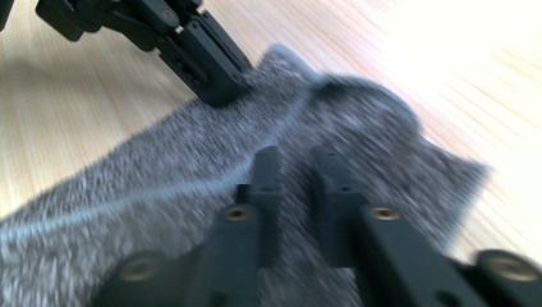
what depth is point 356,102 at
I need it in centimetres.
Its depth is about 12.1cm.
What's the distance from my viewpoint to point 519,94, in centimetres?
Estimated at 15.8cm.
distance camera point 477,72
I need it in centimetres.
Around 16.6cm.
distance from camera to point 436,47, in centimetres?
It's 17.7cm away.
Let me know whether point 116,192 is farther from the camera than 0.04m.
yes
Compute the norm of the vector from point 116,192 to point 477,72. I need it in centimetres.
About 20.2cm apart.
